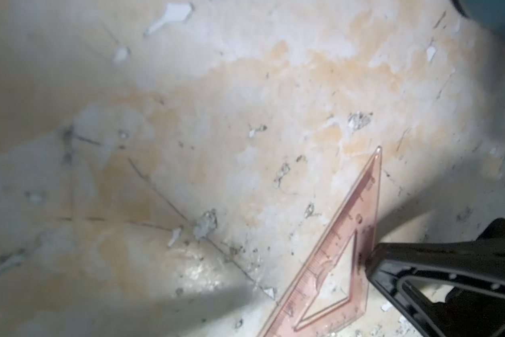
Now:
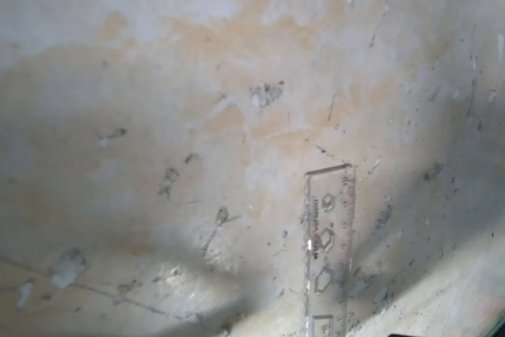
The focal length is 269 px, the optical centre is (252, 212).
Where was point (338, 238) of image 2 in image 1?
hidden
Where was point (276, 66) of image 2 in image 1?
[371, 100]
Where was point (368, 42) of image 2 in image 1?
[435, 94]
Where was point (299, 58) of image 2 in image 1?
[387, 97]
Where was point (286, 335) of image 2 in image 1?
[329, 329]
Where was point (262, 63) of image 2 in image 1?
[362, 96]
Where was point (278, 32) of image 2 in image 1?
[377, 75]
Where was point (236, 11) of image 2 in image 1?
[354, 54]
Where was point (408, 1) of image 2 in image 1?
[470, 68]
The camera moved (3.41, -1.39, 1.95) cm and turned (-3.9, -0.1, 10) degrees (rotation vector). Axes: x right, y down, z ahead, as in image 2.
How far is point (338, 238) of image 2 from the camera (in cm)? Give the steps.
Same point in image 1: hidden, so can't triangulate
Depth ≈ 13.3 cm
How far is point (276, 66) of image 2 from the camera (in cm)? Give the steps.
Same point in image 1: (371, 100)
Lens distortion: small, but non-square pixels can throw off triangulation
Depth ≈ 9.4 cm
